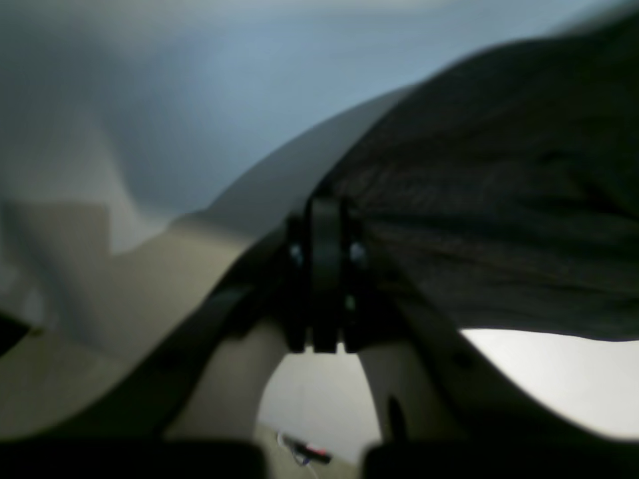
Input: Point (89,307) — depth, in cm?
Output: 19.1cm.
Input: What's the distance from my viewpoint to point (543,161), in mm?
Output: 175mm.
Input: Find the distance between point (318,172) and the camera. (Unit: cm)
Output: 18.9cm.
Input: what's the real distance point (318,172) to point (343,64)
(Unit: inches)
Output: 2.2in.
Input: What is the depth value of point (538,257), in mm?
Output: 178mm.
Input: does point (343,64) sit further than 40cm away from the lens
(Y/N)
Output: N.
